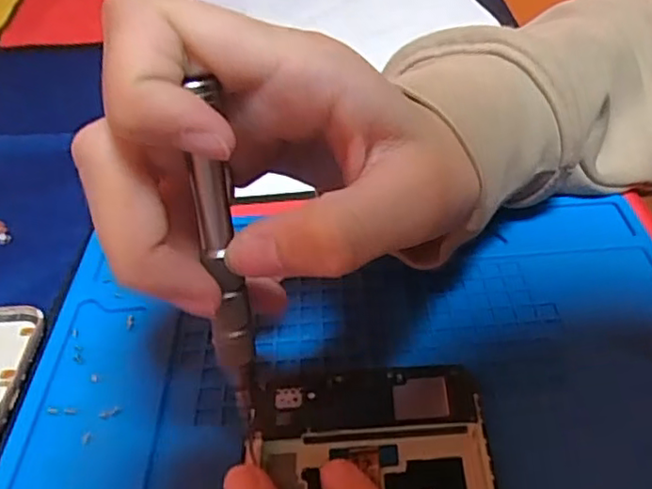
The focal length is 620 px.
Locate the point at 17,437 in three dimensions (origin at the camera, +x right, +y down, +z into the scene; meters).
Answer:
(-0.090, 0.057, 0.203)

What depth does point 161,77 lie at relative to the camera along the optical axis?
0.419 feet

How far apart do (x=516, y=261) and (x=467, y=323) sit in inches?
1.56

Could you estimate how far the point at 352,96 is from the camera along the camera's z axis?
14.6cm

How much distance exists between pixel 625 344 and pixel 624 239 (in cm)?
5.8

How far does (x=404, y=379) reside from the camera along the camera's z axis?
0.650 ft

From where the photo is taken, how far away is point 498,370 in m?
0.206

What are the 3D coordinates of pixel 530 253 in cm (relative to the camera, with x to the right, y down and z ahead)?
(8.4, 0.4, 24.7)

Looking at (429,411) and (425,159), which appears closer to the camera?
(425,159)

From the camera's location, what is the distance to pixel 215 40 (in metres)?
0.134

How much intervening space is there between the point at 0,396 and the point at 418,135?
0.156 m

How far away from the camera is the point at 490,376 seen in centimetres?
20.4

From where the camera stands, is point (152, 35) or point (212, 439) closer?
point (152, 35)

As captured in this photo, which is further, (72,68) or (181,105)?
(72,68)

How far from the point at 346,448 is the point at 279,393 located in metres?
0.027

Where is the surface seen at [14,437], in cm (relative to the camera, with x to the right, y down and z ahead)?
(-9.1, 5.7, 20.4)

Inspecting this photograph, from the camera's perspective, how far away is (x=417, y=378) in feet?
0.648

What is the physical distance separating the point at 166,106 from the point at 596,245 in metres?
0.188

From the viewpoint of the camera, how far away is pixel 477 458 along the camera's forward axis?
0.178 meters

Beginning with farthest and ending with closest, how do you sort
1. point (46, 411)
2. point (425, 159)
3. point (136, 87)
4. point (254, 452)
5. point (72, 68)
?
point (72, 68)
point (46, 411)
point (254, 452)
point (425, 159)
point (136, 87)

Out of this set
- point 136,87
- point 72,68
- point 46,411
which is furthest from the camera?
point 72,68

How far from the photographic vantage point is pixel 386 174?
153 mm

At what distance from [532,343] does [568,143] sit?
0.080 m
